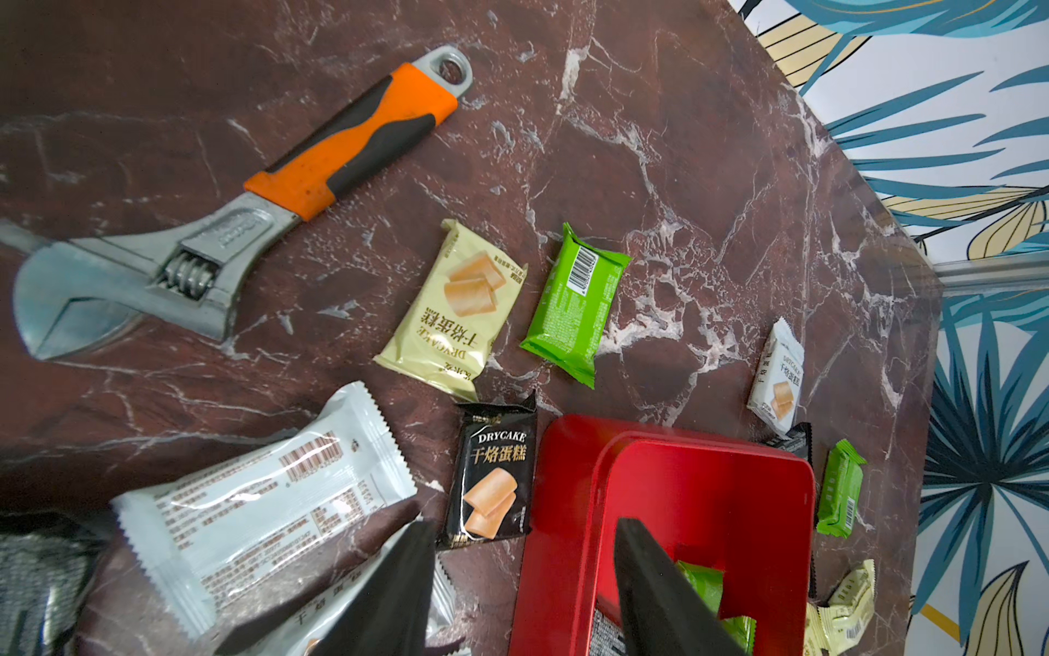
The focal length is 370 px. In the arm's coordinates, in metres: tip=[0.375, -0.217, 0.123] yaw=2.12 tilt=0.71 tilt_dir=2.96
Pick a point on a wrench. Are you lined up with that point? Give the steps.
Wrench: at (225, 226)
Going straight down, the gripper lands at: (418, 440)
Gap right in the picture ≈ -0.078 m
Gap up in the picture ≈ 0.090 m
Picture right, in the arm's axes = (cos(yaw), sin(yaw)) = (cos(2.12), sin(2.12)) = (-0.522, 0.853)
Picture up, in the arm's axes = (-sin(yaw), cos(yaw)) = (-0.853, -0.522)
Move = gap right × picture right + gap up × picture up = -0.078 × (-0.522, 0.853) + 0.090 × (-0.853, -0.522) = (-0.036, -0.114) m
Target = tip + move = (0.375, -0.217) + (-0.036, -0.114) = (0.339, -0.331) m
Length of the move = √((-0.036)² + (-0.114)²) = 0.120 m
Lined up (within 0.02 m)? 0.120 ≥ 0.02, so no
